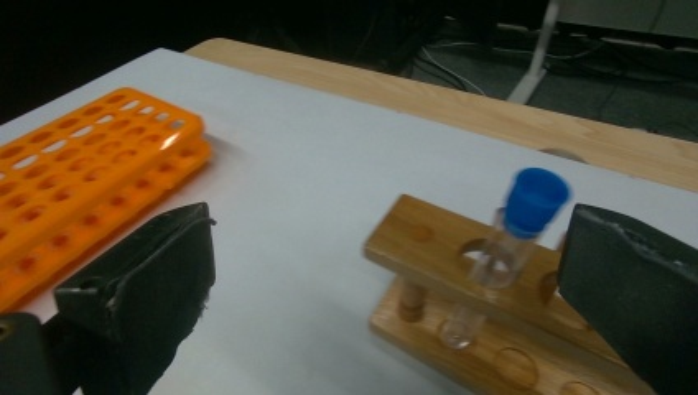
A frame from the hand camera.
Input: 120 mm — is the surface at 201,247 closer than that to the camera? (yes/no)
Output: yes
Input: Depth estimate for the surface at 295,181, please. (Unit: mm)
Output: roughly 302 mm
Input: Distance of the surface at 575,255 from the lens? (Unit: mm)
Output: roughly 82 mm
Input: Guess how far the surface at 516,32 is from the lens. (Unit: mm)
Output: roughly 1889 mm
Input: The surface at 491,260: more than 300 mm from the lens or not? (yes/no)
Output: no
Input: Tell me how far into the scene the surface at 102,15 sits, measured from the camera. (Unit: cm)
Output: roughly 100.5 cm
